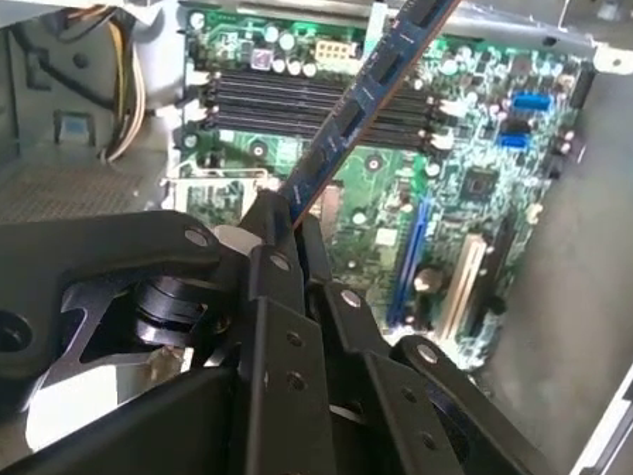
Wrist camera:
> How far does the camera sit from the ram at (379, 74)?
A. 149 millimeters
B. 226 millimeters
A.
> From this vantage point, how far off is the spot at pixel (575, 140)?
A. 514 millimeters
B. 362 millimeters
B.
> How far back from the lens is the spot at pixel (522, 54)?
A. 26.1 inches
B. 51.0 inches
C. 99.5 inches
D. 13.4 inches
D.
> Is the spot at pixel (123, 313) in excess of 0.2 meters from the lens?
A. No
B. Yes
A.
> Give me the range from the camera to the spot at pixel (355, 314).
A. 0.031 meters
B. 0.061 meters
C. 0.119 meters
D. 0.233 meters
C.
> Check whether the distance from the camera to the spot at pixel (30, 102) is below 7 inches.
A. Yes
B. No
B.
